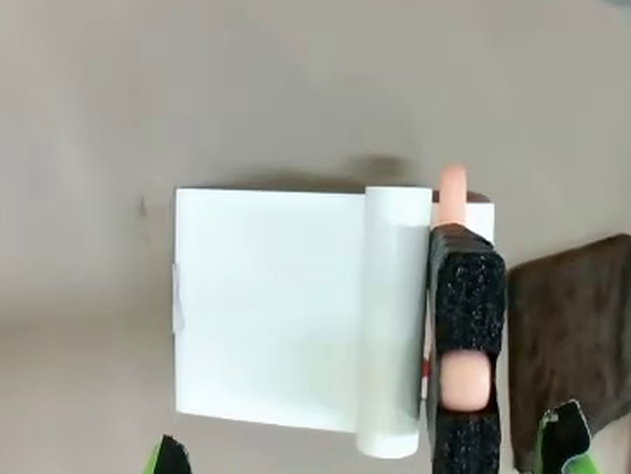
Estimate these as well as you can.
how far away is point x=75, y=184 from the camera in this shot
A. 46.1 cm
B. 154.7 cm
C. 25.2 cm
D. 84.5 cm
C
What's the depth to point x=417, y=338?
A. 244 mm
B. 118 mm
A
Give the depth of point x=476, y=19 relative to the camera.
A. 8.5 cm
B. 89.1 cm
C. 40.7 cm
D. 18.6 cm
C
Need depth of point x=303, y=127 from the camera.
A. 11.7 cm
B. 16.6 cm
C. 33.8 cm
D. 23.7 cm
C
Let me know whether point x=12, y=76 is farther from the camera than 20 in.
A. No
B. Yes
A
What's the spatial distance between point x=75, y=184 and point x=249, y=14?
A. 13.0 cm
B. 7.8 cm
A
